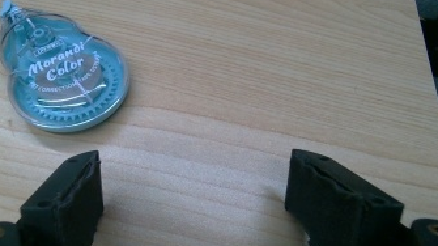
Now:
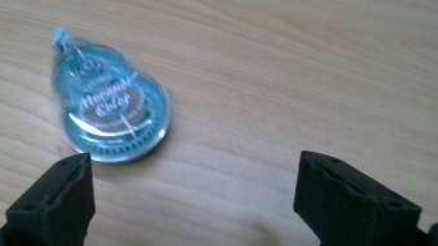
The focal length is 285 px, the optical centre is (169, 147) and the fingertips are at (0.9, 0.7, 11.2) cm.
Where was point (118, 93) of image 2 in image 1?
[70, 57]
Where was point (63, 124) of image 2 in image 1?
[13, 96]
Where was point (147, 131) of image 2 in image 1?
[104, 97]
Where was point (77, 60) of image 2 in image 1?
[27, 30]
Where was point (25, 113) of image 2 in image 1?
out of view
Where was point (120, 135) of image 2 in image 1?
[75, 100]
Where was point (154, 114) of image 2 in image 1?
[112, 81]
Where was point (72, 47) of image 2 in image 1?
[21, 17]
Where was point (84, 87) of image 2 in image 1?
[34, 54]
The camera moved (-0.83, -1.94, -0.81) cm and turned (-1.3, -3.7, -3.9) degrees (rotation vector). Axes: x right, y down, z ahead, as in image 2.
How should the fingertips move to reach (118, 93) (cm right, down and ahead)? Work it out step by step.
Same point in image 1: (70, 57)
Lens distortion: small
Without the rotation = (70, 57) rotated by (1.3, 3.7, 3.9) degrees = (96, 46)
Shift in y = 46 − 93 = -47 px
Pixels from centre = 46 − 147 = -101 px
Depth = (focal length × move down − pixels from centre × move ahead) ÷ shift = (285 × (-1.94) − (-101) × (-0.81)) ÷ (-47) = (-552.9 − 81.81) ÷ (-47) = -634.71 ÷ (-47) = 13.5 cm
Right of the camera = (x − centre x) × depth ÷ focal length = (118 − 169) × 13.5 ÷ 285 = -2.4 cm
Down from the camera = (y − centre y) × depth ÷ focal length = (93 − 147) × 13.5 ÷ 285 = -2.6 cm
From the fingertips = (right, down, depth) − fingertips = (-2.4, -2.6, 13.5) − (0.9, 0.7, 11.2) = (-3.3, -3.3, 2.3) cm
Would the fingertips close on that exact spot? no
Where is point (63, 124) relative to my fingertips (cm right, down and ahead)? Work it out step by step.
Same point in image 1: (13, 96)
Lens distortion: small
Without the rotation = (13, 96) rotated by (1.3, 3.7, 3.9) degrees = (39, 81)
Shift in y = 81 − 124 = -43 px
Pixels from centre = 81 − 147 = -66 px
Depth = (focal length × move down − pixels from centre × move ahead) ÷ shift = (285 × (-1.94) − (-66) × (-0.81)) ÷ (-43) = (-552.9 − 53.46) ÷ (-43) = -606.36 ÷ (-43) = 14.1 cm
Right of the camera = (x − centre x) × depth ÷ focal length = (63 − 169) × 14.1 ÷ 285 = -5.2 cm
Down from the camera = (y − centre y) × depth ÷ focal length = (124 − 147) × 14.1 ÷ 285 = -1.1 cm
From the fingertips = (right, down, depth) − fingertips = (-5.2, -1.1, 14.1) − (0.9, 0.7, 11.2) = (-6.1, -1.8, 2.9) cm
Would the fingertips close on that exact spot? no
